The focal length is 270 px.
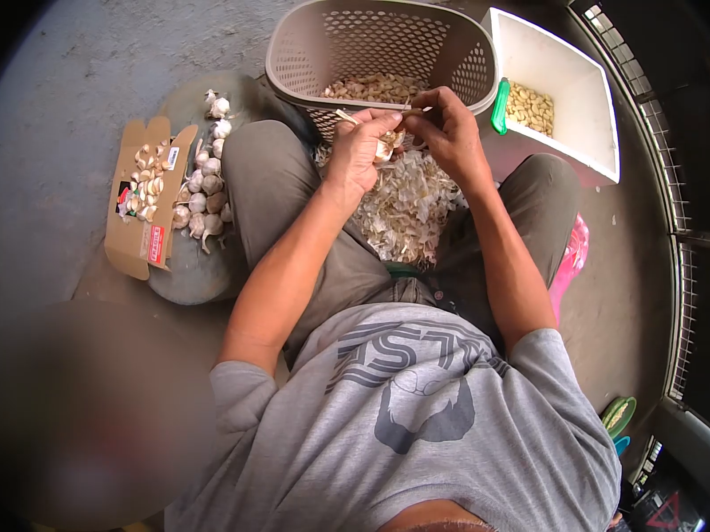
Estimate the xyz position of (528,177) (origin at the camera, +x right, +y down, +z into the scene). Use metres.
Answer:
(0.275, -0.147, 0.354)

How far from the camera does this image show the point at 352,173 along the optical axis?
0.313 metres

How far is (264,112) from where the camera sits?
0.510 m

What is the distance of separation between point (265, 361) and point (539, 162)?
1.629ft

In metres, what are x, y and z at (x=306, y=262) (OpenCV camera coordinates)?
(-0.060, -0.004, 0.333)

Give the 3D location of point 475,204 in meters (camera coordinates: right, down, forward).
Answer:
(0.153, -0.081, 0.319)

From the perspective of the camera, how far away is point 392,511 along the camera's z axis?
123mm

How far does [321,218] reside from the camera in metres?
0.326

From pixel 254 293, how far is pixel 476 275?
32.4 cm

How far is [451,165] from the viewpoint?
0.975ft

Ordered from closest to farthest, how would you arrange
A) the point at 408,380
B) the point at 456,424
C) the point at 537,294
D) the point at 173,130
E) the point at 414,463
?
the point at 414,463, the point at 456,424, the point at 408,380, the point at 537,294, the point at 173,130

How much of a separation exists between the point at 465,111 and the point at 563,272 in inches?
21.13

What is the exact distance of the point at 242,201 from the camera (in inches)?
13.50

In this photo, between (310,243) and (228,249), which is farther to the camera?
(228,249)

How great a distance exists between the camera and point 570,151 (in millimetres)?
426

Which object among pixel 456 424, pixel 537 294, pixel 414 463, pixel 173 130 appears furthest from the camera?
pixel 173 130

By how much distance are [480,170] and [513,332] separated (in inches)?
8.74

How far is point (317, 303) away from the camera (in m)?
0.385

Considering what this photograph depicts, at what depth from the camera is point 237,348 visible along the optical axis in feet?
0.999

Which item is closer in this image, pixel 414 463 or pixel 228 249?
pixel 414 463

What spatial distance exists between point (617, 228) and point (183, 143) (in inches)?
62.40

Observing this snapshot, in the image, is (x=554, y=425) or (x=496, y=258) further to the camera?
(x=496, y=258)

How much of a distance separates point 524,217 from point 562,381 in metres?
0.245
